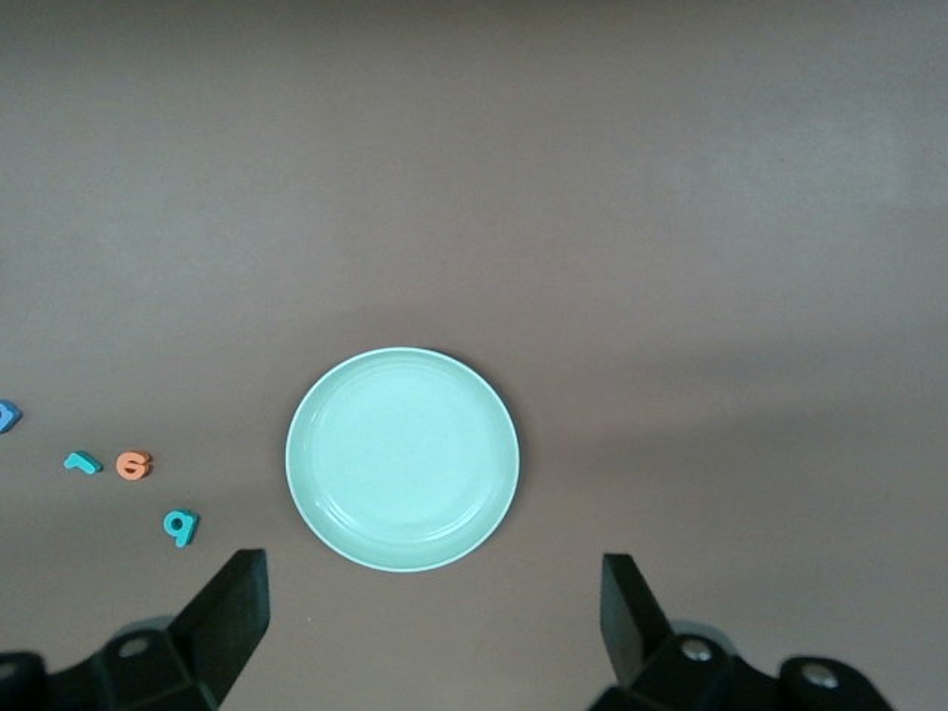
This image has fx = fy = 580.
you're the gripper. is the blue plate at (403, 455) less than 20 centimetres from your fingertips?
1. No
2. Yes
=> 1
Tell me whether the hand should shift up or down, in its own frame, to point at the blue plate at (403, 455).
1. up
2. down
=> 2
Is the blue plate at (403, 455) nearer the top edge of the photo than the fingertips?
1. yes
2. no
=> 1
